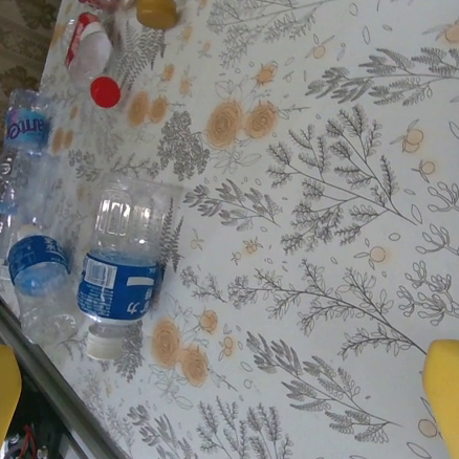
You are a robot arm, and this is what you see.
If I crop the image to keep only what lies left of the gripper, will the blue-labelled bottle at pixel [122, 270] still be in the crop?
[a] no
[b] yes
b
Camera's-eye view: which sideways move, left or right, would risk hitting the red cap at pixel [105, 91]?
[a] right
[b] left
b
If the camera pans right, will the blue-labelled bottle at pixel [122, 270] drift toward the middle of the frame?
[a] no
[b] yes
a
